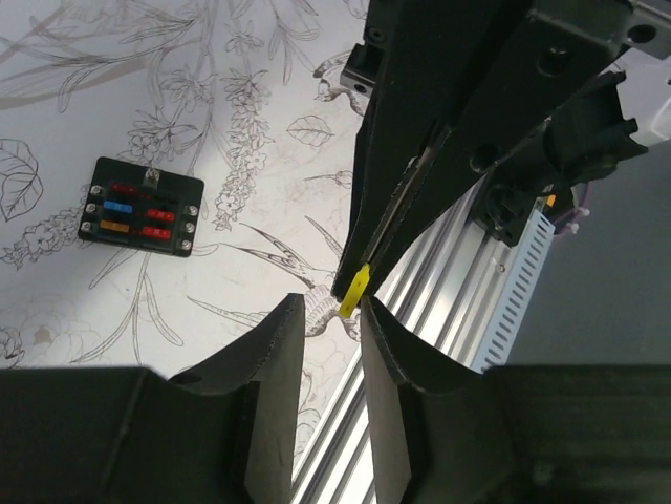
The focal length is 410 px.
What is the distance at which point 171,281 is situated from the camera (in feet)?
1.12

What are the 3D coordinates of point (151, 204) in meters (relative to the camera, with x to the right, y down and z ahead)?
(-0.147, -0.039, 0.326)

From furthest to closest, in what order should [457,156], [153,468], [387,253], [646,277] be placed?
[646,277] → [387,253] → [457,156] → [153,468]

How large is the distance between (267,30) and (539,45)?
15.19 inches

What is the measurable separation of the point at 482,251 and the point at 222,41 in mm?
350

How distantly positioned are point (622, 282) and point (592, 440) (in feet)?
2.07

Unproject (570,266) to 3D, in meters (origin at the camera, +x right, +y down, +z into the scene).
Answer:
(0.296, 0.016, 0.514)

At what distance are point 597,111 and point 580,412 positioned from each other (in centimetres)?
42.7

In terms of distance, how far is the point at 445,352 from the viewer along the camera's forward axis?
423mm

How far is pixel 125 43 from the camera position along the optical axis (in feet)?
1.18

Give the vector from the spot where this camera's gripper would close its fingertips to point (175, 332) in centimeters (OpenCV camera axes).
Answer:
(-12.5, 4.6, 18.5)

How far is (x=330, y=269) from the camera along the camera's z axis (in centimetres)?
39.6

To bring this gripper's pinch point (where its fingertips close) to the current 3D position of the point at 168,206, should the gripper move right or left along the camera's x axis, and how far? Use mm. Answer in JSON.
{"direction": "left", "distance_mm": 129}

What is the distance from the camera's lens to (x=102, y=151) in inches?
13.31

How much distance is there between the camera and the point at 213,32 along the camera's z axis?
39.4 centimetres

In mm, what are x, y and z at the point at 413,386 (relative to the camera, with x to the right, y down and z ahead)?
(13, 22, 66)

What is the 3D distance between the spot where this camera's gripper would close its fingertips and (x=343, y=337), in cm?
24.6

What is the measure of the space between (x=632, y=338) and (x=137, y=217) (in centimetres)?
60.2

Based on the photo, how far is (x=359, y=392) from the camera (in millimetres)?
386

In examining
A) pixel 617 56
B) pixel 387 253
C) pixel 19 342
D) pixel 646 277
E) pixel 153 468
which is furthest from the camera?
pixel 646 277

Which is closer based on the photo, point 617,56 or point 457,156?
point 617,56

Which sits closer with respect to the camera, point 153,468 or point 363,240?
point 153,468

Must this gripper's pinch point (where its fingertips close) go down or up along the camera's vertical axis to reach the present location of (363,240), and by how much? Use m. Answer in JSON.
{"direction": "up", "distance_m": 0.022}

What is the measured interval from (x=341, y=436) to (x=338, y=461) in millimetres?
21

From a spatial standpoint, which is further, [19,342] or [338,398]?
[338,398]

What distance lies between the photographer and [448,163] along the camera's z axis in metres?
0.13

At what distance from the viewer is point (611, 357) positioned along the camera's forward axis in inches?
20.18
